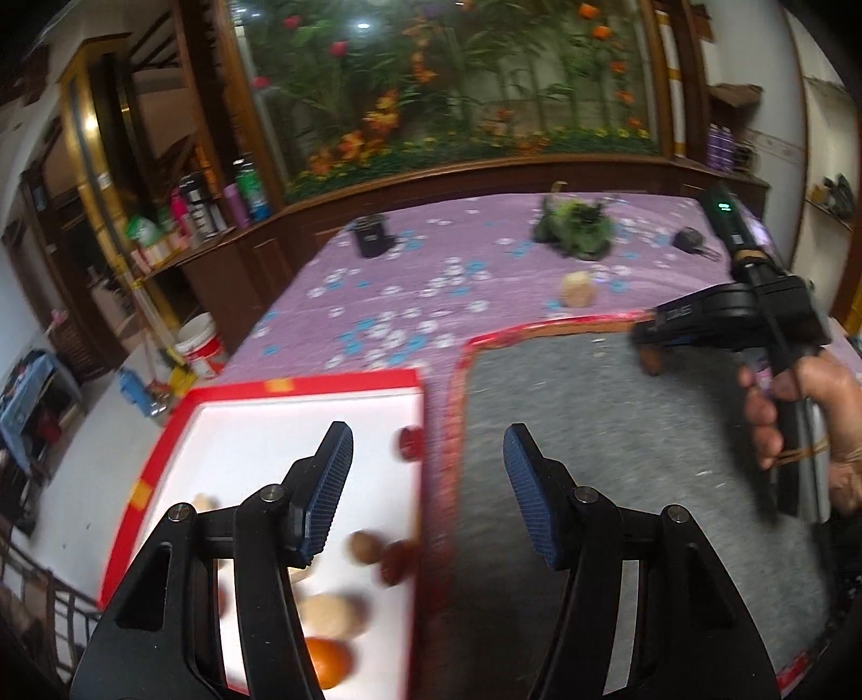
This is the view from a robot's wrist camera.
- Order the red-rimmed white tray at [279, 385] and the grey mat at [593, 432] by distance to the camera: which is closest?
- The grey mat.
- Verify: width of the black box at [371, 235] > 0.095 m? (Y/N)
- N.
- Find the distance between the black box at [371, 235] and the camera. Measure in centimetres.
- 52.8 cm.
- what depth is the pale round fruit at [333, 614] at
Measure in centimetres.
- 12.6 cm.
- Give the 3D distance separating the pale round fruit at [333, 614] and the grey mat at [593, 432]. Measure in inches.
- 8.0 in.
